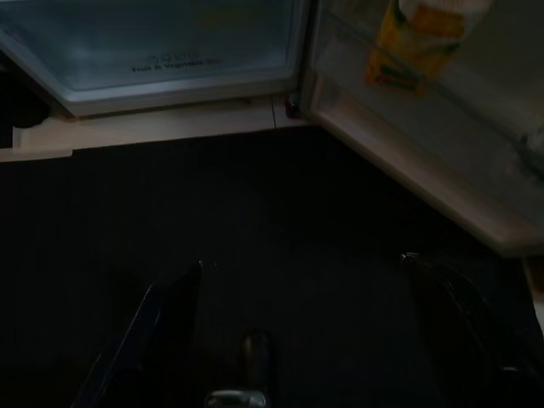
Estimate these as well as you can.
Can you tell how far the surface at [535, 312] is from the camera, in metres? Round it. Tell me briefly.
The surface at [535, 312] appears at a camera distance of 0.51 m.
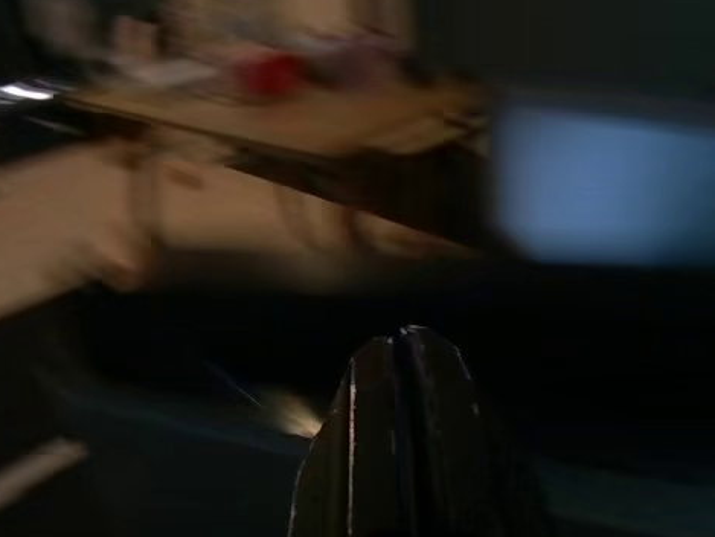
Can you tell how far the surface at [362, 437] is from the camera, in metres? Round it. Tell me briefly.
The surface at [362, 437] appears at a camera distance of 0.08 m.
